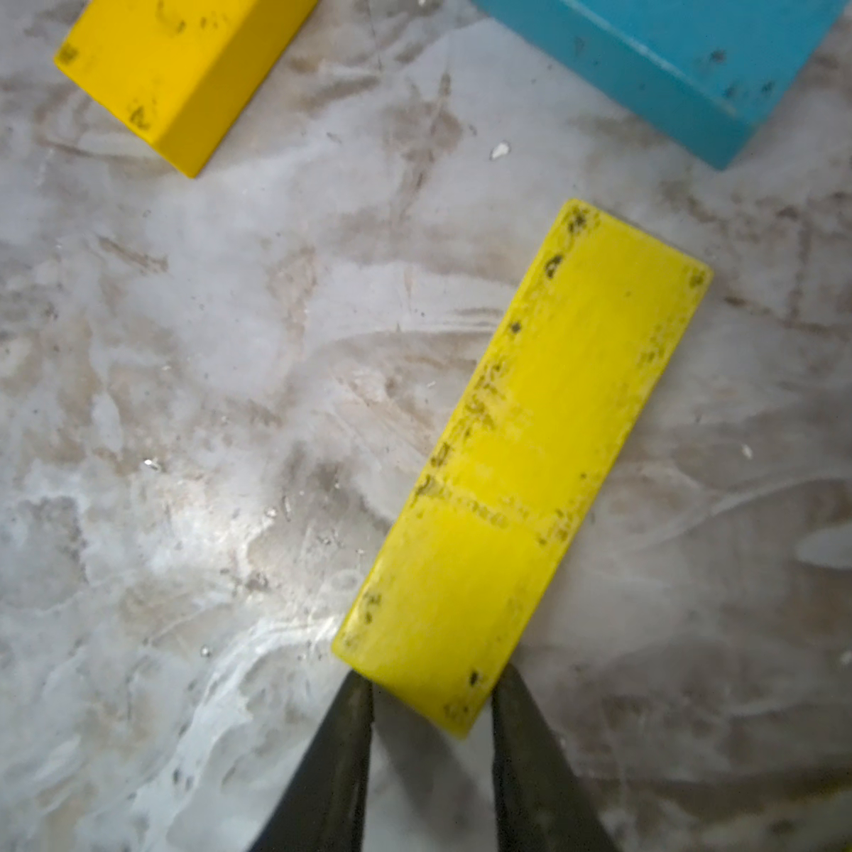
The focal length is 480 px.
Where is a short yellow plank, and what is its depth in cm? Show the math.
Location: (610, 291)
Opposite edges: (445, 428), (589, 505)
Apparent size = sqrt((589 - 445)**2 + (505 - 428)**2) = 163 px
True size ~ 2.9 cm
Depth = focal length * true size / apparent size = 480 * 2.9 / 163 = 8.5 cm
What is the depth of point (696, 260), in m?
0.087
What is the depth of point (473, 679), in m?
0.087
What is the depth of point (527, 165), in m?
0.101
